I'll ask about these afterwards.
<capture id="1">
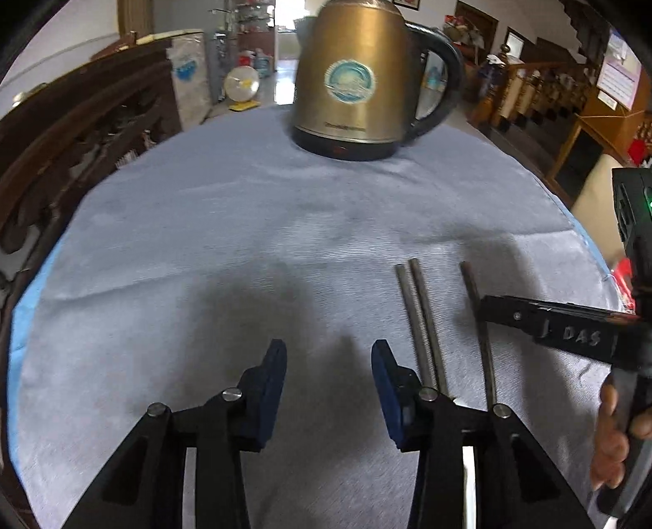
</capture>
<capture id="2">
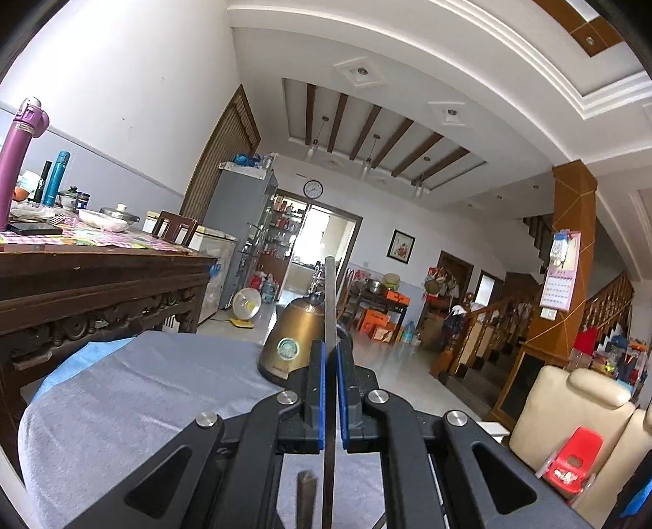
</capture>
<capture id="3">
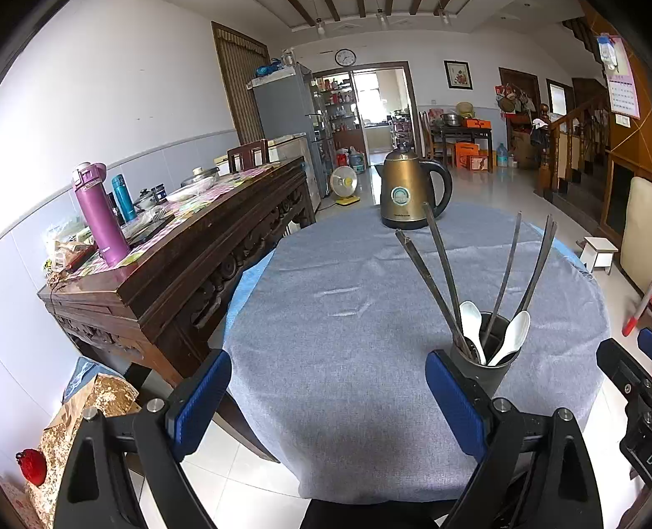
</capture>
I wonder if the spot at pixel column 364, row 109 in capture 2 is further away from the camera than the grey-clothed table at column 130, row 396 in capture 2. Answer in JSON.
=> {"value": true}
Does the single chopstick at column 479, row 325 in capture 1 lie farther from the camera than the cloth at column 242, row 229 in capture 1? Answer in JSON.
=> {"value": false}
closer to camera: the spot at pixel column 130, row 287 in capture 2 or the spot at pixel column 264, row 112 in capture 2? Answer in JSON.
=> {"value": "spot at pixel column 130, row 287 in capture 2"}
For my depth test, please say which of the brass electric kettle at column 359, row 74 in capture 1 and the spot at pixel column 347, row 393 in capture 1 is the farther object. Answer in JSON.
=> {"value": "brass electric kettle at column 359, row 74 in capture 1"}
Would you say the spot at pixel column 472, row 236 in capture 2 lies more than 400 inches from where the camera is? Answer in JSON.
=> {"value": false}
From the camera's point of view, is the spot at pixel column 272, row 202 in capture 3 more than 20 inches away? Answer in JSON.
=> {"value": true}
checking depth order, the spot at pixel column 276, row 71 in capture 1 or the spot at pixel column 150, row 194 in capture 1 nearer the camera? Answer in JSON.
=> {"value": "spot at pixel column 150, row 194 in capture 1"}
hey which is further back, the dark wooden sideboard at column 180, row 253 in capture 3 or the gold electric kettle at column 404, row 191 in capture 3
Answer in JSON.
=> {"value": "gold electric kettle"}
